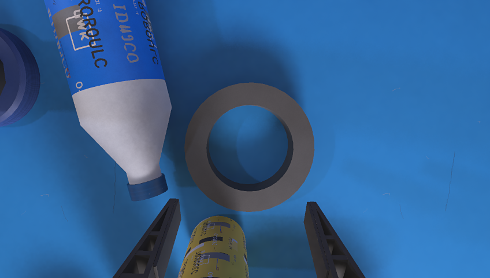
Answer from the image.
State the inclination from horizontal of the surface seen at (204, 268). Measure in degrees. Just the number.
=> 90
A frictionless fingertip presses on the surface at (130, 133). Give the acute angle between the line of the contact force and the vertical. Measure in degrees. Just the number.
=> 31
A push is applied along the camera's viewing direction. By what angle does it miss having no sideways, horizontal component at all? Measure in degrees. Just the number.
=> 7
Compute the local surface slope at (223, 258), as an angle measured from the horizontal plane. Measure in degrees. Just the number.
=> 90
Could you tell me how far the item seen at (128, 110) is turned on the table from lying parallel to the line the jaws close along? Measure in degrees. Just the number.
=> 76
